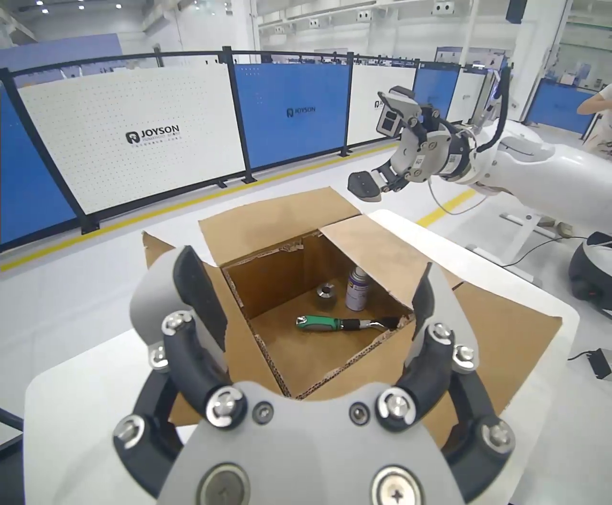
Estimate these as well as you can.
Query: Compute the depth of the upright spray can @ [357, 289] in camera coordinates.
a) 0.4 metres
b) 0.9 metres
Result: a
Query: Need to know if the surface at [401, 71] is further from the camera than the green-handled ratchet @ [334, 324].
a) No
b) Yes
Result: b
Query: From where this photo was taken, how far away is the metal socket @ [327, 294]?
a) 0.5 metres
b) 0.3 metres
Result: a
Query: Pick the farther one: the surface at [139, 304] or the surface at [300, 176].
a) the surface at [139, 304]
b) the surface at [300, 176]
Result: b
Query: depth check: the surface at [540, 259] vs the surface at [390, 203], which is farther
a) the surface at [540, 259]
b) the surface at [390, 203]
Result: b
Query: Let me know the depth of the surface at [305, 58].
a) 4.9 metres
b) 2.5 metres
Result: b
